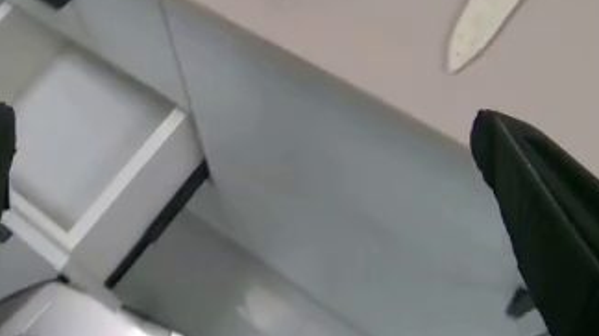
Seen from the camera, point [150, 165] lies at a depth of 688 millimeters.
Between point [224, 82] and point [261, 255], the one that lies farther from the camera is point [261, 255].
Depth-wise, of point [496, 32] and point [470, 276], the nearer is point [496, 32].
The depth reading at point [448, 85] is 406 millimeters.
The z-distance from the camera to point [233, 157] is 705 millimeters.
